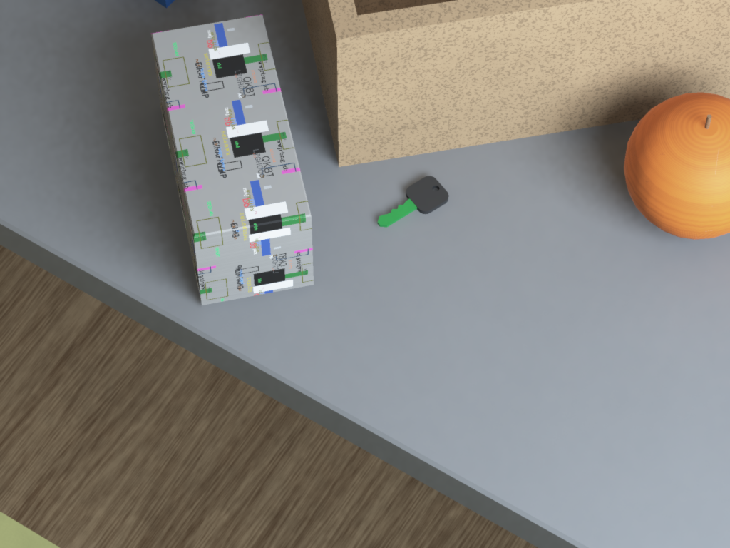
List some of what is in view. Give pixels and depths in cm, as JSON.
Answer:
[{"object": "key", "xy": [418, 200], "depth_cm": 127.6}]

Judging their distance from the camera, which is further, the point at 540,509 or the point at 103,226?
the point at 103,226

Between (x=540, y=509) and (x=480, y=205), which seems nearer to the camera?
(x=540, y=509)

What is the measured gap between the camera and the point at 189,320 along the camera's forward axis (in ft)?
4.064

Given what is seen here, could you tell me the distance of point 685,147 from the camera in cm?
121.1

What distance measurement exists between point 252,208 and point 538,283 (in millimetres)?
171

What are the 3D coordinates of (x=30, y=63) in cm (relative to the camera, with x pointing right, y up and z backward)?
(-19.6, 12.3, -132.8)

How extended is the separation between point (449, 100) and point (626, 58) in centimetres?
10.0

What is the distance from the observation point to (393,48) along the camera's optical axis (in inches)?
47.43

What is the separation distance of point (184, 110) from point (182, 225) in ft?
0.253

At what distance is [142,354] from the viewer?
196.7 centimetres

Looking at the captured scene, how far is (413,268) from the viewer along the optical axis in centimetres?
125.6

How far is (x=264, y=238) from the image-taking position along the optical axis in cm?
119.8

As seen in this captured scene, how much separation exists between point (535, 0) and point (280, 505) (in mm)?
786

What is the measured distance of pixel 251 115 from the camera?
4.008ft

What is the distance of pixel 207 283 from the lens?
4.018 feet

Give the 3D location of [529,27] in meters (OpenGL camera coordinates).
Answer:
(0.088, 0.132, -1.212)
